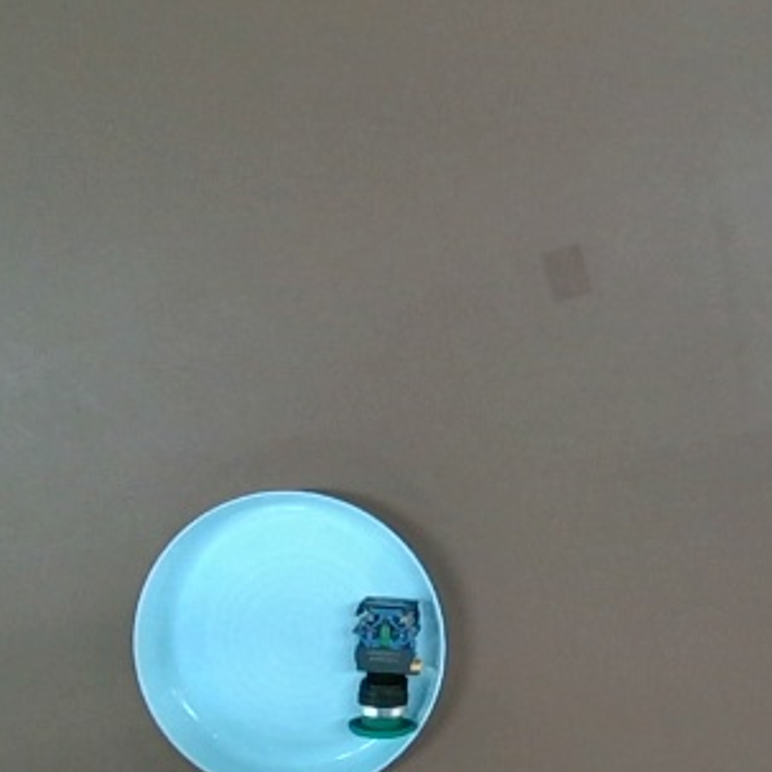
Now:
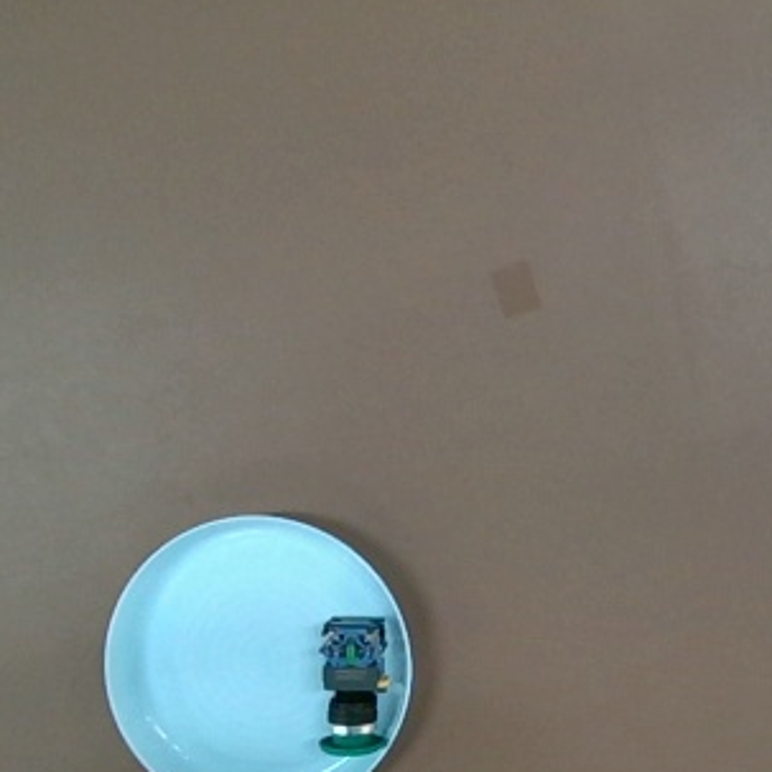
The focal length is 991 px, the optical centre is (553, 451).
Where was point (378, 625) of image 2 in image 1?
[413, 607]
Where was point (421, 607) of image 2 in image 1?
[456, 591]
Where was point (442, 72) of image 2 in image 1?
[500, 49]
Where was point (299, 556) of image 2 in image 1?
[336, 534]
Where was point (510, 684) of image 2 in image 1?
[543, 672]
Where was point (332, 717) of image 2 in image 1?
[362, 698]
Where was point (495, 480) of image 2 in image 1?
[537, 465]
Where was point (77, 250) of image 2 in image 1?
[123, 215]
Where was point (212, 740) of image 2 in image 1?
[239, 716]
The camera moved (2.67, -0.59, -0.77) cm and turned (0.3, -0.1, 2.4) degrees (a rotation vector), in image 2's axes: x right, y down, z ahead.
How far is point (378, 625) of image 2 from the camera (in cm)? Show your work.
In image 1: (413, 607)
Lens distortion: small
Without the rotation = (413, 607) rotated by (-0.3, 0.1, -2.4) degrees = (421, 618)
Disparity in x = 421 - 378 = 43 px
Pixels from centre = 421 - 553 = -132 px
Depth = (focal length × move right - pixels from centre × move ahead) / disparity = (991 × 2.67 - (-132) × (-0.77)) / 43 = (2645.97 - 101.64) / 43 = 2544.33 / 43 = 59.2 cm
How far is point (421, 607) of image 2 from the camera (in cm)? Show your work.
In image 1: (456, 591)
Lens distortion: small
Without the rotation = (456, 591) rotated by (-0.3, 0.1, -2.4) degrees = (464, 600)
Disparity in x = 464 - 421 = 43 px
Pixels from centre = 464 - 553 = -89 px
Depth = (focal length × move right - pixels from centre × move ahead) / disparity = (991 × 2.67 - (-89) × (-0.77)) / 43 = (2645.97 - 68.53) / 43 = 2577.44 / 43 = 59.9 cm
